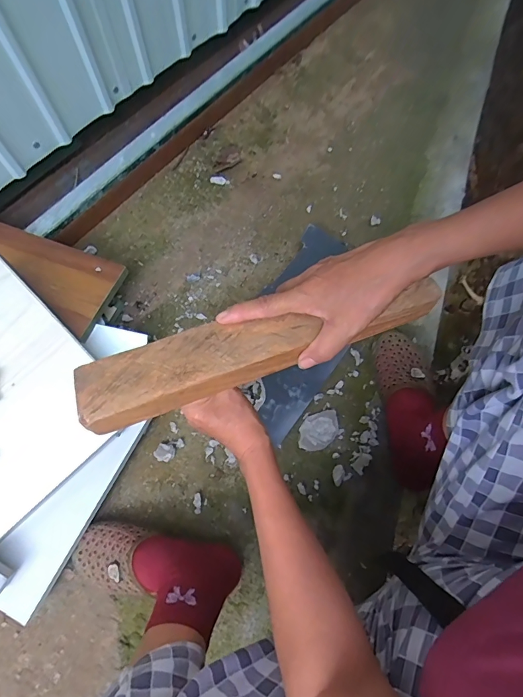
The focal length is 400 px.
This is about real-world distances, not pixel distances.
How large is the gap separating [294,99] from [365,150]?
18.8cm

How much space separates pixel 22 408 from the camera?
0.506 meters

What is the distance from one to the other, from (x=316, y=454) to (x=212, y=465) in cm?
15.6

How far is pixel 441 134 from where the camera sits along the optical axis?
2.643ft

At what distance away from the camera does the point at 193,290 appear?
0.662 meters

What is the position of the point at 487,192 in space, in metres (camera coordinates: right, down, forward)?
(0.631, -0.435, 1.104)

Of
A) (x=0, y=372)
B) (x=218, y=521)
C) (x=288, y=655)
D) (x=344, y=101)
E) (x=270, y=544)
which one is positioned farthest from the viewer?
(x=344, y=101)

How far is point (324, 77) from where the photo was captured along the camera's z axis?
828 mm

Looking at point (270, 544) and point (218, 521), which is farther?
point (218, 521)

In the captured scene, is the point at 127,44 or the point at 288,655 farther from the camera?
the point at 127,44

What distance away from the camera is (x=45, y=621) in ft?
1.696

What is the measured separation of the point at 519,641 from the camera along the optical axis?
0.649ft

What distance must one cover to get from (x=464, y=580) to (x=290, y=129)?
0.780 m

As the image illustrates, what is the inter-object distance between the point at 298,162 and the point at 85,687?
883 mm

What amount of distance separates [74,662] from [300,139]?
90.8cm

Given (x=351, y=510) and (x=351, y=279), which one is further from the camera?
(x=351, y=510)

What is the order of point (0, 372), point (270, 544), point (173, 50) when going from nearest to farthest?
point (270, 544) → point (0, 372) → point (173, 50)

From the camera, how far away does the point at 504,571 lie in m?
0.320

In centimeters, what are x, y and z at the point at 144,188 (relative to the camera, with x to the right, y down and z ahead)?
(-21.4, -29.4, 72.4)

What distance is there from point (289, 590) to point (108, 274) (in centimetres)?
47.4

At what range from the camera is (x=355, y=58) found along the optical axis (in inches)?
34.69

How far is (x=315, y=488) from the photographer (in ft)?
1.891

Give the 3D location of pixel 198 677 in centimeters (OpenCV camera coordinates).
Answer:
(-4.9, 26.0, 31.2)
